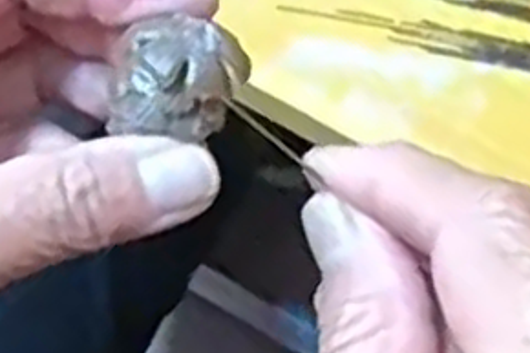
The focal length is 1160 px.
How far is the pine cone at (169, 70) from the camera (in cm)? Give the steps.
Edge pixels: (110, 78), (248, 78)
Actual size ≈ 2.6 cm
Size in pixels = 248 − 110 = 138 px
Depth = focal length × actual size ÷ size in pixels = 1160 × 2.6 ÷ 138 = 21.9 cm
